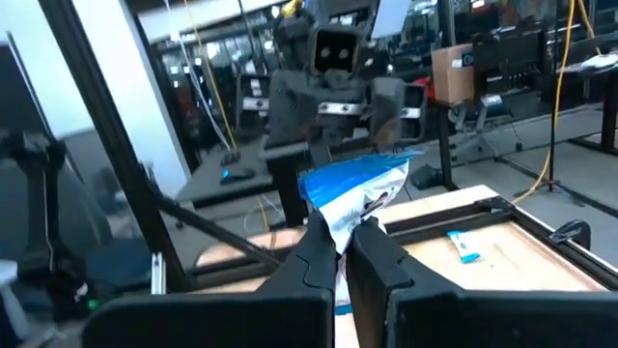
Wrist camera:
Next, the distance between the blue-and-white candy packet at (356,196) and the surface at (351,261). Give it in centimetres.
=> 1.9 cm
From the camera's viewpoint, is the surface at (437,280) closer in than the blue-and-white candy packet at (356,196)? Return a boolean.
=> True
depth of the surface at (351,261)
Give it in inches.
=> The depth is 3.5 in.
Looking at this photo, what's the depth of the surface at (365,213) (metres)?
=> 0.096 m or so.
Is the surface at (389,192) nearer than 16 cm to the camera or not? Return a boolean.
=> True
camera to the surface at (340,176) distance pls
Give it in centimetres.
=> 10.3 cm from the camera.
